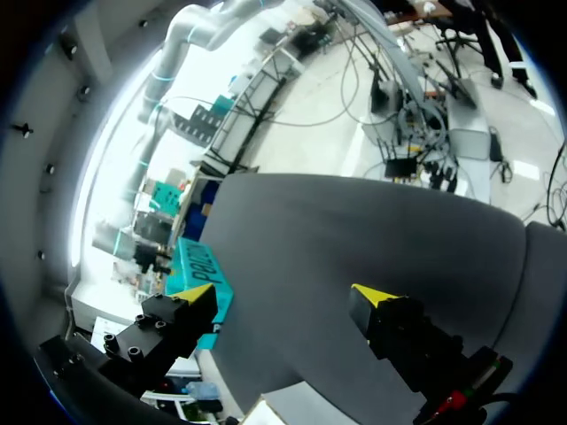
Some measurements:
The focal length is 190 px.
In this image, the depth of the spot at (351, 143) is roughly 144 cm.
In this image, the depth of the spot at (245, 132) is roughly 323 cm.
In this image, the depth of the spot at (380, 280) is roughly 25 cm.
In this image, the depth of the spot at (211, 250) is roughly 81 cm.
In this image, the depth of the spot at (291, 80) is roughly 313 cm.
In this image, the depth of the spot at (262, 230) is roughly 53 cm.
